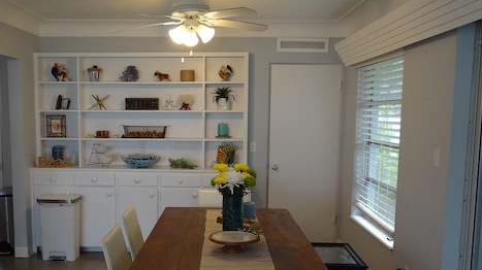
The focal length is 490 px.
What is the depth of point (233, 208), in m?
2.861
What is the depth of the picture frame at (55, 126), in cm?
542.6
